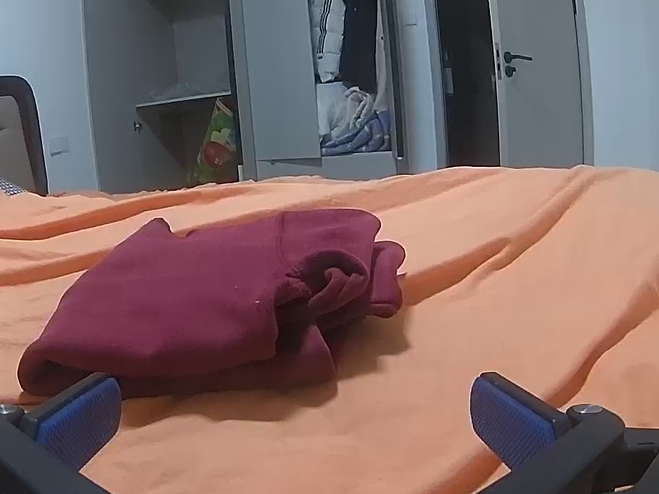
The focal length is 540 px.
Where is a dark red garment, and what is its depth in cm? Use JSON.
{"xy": [234, 305], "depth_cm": 31.3}
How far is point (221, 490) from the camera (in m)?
0.22
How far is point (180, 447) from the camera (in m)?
0.26
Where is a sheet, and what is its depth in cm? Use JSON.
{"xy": [617, 289], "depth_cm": 38.1}
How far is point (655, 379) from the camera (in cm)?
24.2
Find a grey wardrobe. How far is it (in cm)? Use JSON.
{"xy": [198, 19], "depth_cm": 354.5}
